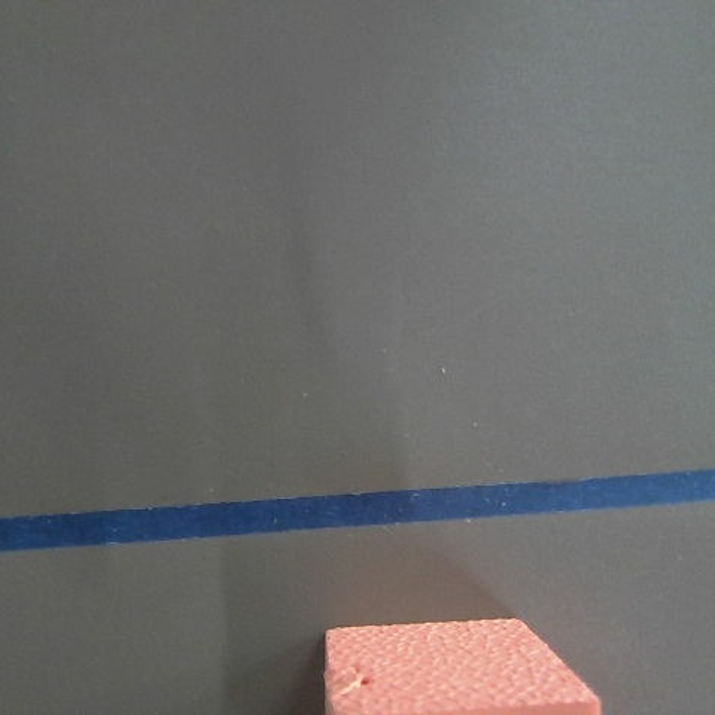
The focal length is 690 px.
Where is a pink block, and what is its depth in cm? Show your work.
Location: (465, 666)
Endpoints: (326, 667), (568, 667)
Size in the image = 568 - 326 = 242 px
True size ~ 6.1 cm
Depth = focal length * true size / size in the image = 690 * 6.1 / 242 = 17.4 cm
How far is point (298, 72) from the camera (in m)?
0.223
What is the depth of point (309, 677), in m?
0.209
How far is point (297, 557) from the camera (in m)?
0.212
